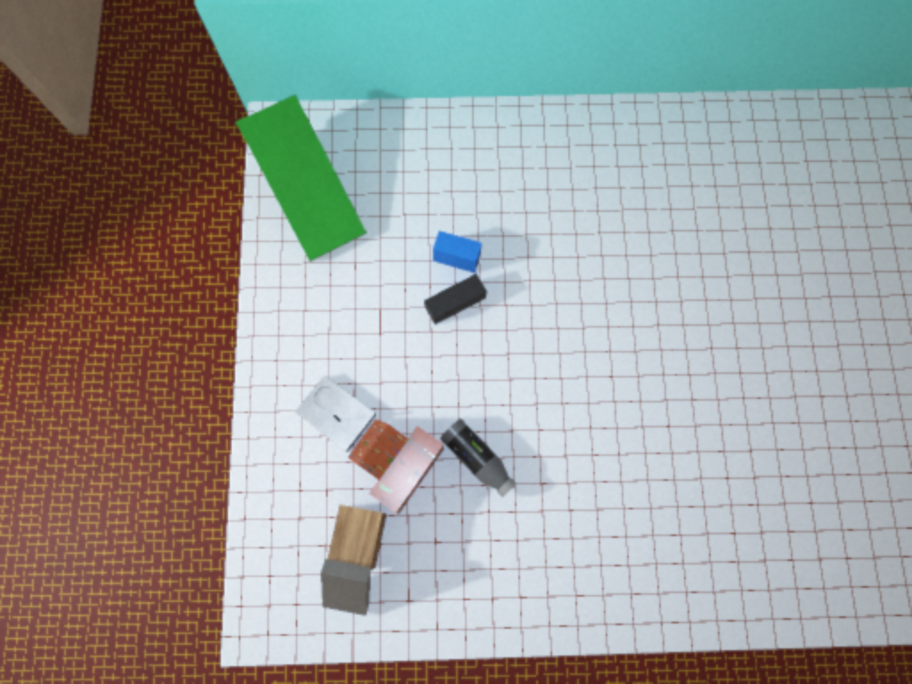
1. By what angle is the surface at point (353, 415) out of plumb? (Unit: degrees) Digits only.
90
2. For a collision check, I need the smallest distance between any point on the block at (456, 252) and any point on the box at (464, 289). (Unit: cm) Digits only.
1.3
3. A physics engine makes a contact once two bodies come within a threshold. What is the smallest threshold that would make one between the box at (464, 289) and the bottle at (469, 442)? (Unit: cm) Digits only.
15.9
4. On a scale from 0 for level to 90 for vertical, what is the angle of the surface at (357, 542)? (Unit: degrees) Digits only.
0
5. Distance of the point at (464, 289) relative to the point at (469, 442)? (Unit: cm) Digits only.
24.1
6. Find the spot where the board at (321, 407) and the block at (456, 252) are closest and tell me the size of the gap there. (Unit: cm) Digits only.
25.6
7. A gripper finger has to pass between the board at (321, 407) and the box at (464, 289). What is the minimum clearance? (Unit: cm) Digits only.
17.0
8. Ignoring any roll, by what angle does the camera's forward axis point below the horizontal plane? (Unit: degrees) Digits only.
75
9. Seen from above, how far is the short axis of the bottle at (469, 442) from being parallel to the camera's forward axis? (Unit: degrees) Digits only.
46
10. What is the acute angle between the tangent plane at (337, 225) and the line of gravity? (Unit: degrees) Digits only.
70
